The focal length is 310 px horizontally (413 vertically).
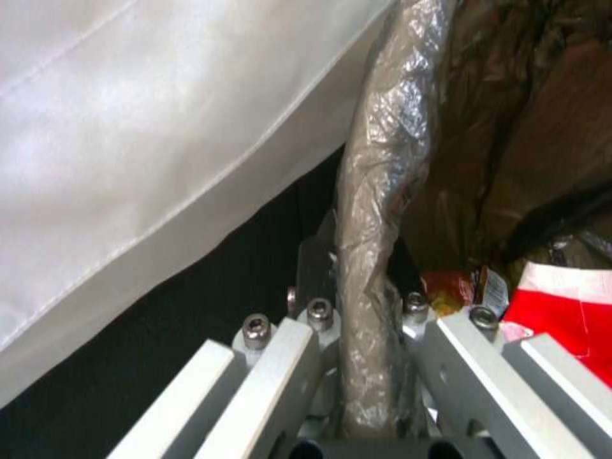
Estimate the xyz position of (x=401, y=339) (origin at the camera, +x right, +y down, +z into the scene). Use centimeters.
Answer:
(2.8, 2.3, 8.9)

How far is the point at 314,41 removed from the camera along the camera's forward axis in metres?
0.10

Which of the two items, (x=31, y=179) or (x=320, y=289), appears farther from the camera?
(x=320, y=289)

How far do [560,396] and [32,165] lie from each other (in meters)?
0.13

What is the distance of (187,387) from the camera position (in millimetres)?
67

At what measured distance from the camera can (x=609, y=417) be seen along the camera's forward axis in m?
0.06

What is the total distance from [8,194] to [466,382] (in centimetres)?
11.4

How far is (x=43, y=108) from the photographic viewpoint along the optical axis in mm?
68

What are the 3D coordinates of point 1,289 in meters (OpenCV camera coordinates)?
(-0.088, 0.013, 0.089)

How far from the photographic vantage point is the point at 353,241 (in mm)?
86

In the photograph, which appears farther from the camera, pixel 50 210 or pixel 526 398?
pixel 50 210

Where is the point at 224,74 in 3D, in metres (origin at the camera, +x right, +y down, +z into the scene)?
(-0.022, -0.032, 0.084)

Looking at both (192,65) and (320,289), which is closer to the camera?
(192,65)

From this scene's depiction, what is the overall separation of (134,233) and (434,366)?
0.10m

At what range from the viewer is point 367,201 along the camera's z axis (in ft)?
0.28

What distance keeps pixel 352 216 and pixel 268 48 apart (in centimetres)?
4.3

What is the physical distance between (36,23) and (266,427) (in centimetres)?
7.5

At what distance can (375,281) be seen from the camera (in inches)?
3.28

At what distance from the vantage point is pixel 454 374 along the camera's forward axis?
7.4 centimetres

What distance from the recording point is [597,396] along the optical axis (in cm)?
6.2

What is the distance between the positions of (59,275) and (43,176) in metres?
0.03
